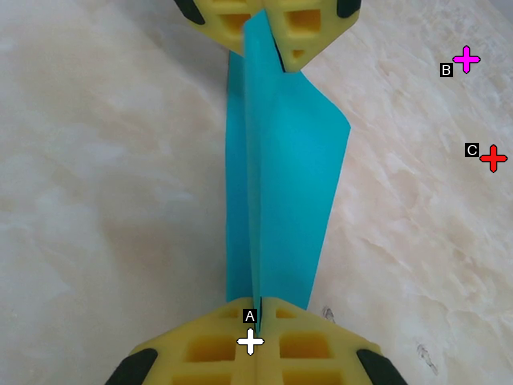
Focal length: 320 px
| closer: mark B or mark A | Mark A. |
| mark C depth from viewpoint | 24.6cm. |
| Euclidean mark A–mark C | 26.7cm. |
